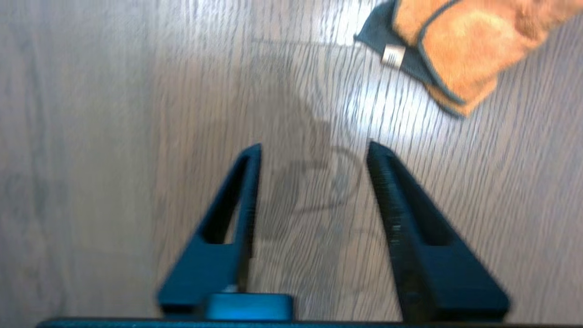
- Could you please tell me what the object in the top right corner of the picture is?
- It looks like an orange cloth with dark edging and a small pale tag.
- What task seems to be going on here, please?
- The gripper seems to be getting ready to pick up or move a cloth on a wooden surface.
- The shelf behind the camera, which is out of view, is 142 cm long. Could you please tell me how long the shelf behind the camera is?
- 142 cm
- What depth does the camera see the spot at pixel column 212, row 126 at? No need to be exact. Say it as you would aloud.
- Thirty-seven centimetres.
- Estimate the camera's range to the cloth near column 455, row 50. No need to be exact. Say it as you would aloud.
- Twenty-eight centimetres.
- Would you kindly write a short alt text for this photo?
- An open dark gripper above a wood-grain surface, with a crumpled orange cloth near the top right.
